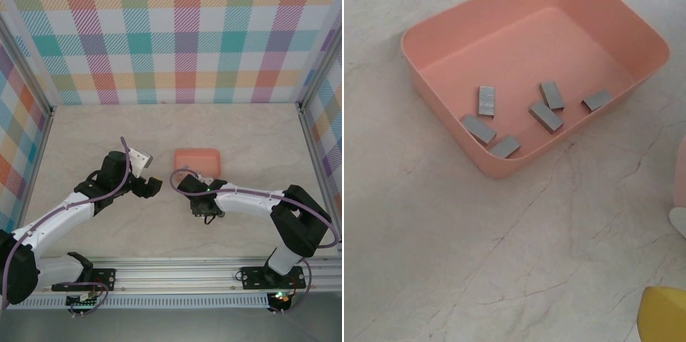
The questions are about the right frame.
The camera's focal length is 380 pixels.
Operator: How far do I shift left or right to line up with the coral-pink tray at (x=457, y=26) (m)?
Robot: It's 0.011 m to the left.
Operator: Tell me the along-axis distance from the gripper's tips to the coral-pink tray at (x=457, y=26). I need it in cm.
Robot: Approximately 25.1 cm.
